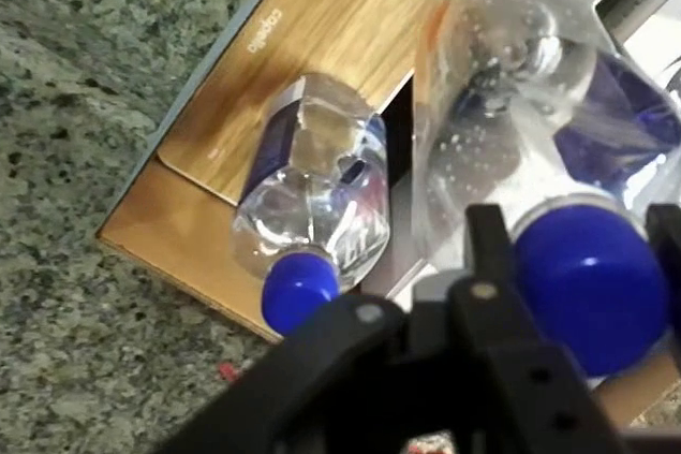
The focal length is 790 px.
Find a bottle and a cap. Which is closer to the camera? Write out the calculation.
Bottle: at (312, 228), depth ≈ 33.7 cm
Cap: at (589, 273), depth ≈ 14.3 cm
Depths: 14.3 < 33.7
Closer to the camera: cap
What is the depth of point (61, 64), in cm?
49.9
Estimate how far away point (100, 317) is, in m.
0.568
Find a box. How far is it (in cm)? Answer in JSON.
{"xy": [164, 228], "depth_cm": 42.4}
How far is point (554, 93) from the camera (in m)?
0.193
